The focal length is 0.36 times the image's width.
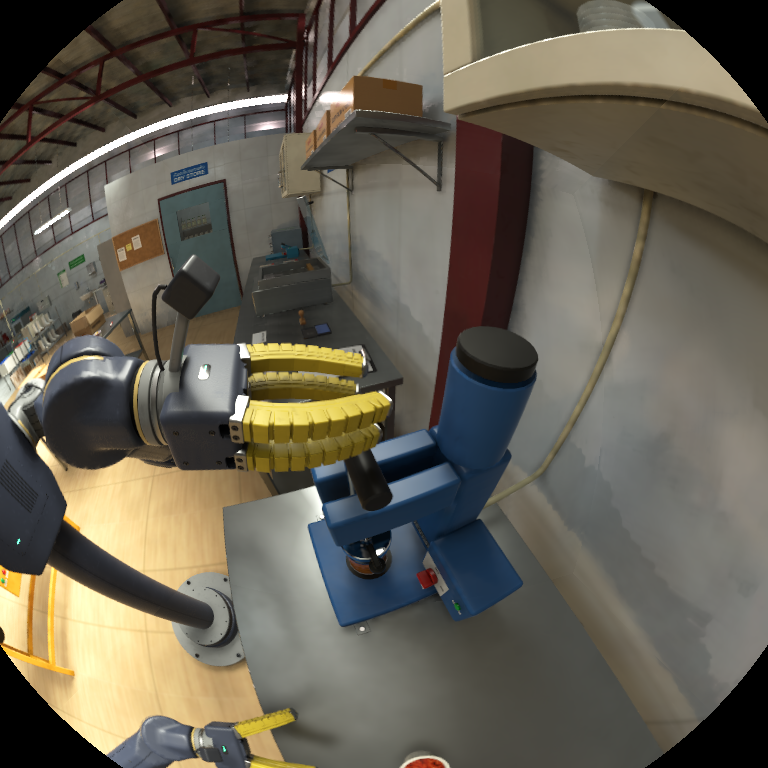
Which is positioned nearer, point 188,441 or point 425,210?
point 188,441

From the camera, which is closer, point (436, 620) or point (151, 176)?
point (436, 620)

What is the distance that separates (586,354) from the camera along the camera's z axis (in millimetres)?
459

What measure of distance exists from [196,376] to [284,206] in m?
4.47

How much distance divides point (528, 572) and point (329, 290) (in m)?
1.70

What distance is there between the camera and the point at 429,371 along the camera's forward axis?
3.785ft

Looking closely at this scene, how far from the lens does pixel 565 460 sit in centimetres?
55.8

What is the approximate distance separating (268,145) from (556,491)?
15.824 feet

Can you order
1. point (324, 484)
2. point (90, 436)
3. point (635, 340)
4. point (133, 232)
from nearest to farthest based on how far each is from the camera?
point (90, 436) < point (324, 484) < point (635, 340) < point (133, 232)

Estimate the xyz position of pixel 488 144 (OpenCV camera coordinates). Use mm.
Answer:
(214, -490, 396)

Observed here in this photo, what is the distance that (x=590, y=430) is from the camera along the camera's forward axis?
18.85 inches

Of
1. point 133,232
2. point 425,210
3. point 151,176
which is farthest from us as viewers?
point 133,232

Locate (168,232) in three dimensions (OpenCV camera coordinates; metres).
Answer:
(-3.213, -2.259, 2.860)

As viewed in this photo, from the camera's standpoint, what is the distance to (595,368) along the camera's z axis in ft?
1.44

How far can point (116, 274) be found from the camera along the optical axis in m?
2.86

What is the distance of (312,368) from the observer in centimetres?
22.9

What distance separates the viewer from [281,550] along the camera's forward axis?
54.9 centimetres

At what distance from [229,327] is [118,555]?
10.304 ft

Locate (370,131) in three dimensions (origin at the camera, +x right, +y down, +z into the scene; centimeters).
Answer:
(-3.7, -70.0, 55.2)

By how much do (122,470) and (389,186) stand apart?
275.0 centimetres

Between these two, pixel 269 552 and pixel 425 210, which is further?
pixel 425 210

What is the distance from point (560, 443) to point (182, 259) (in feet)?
15.87

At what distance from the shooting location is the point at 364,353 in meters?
1.19
